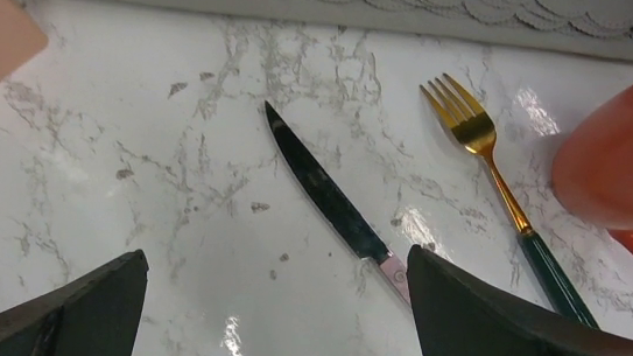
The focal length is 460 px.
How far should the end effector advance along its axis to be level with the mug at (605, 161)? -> 0.078 m
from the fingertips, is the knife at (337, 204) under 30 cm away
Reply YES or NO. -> YES
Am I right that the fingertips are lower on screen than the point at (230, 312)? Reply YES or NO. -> NO
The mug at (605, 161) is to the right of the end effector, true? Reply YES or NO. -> YES
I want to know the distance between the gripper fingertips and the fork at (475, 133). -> 0.181 m
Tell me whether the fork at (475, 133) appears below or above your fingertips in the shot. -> above
